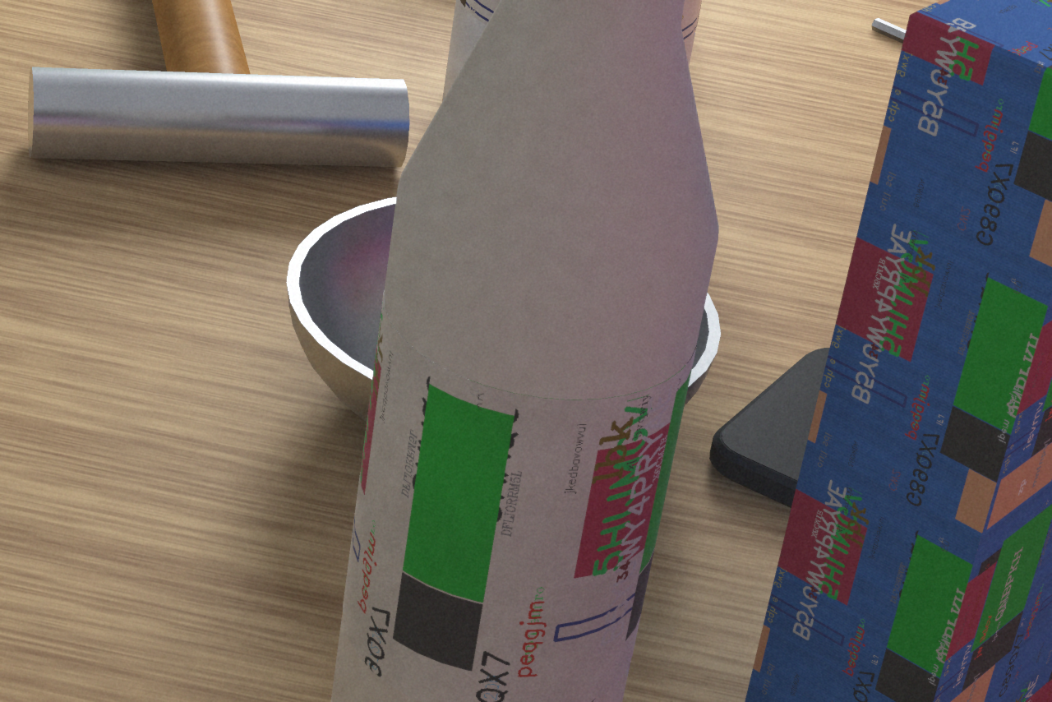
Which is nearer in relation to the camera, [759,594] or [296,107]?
[759,594]

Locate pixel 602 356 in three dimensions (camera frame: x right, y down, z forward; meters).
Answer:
(0.014, 0.001, 0.451)

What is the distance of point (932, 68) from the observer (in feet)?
1.529

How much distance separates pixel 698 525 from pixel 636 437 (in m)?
0.167

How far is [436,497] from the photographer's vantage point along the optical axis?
47.0cm

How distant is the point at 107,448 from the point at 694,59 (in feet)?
1.044

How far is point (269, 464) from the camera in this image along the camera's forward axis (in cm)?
62.5

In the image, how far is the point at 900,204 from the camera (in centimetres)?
48.1

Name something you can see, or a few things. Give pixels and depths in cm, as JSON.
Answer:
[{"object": "hammer", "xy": [214, 105], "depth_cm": 73.7}]

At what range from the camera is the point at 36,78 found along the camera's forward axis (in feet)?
2.386

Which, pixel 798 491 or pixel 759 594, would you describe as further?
pixel 759 594

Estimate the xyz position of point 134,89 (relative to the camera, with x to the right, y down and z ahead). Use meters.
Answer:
(-0.114, -0.076, 0.733)

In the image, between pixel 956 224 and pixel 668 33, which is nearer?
pixel 668 33

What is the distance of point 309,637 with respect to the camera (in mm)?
570

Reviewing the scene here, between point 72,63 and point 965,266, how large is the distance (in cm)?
39.9

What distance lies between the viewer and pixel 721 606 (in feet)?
1.974

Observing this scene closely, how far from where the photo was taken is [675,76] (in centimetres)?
44.3

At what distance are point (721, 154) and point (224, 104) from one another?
166 mm
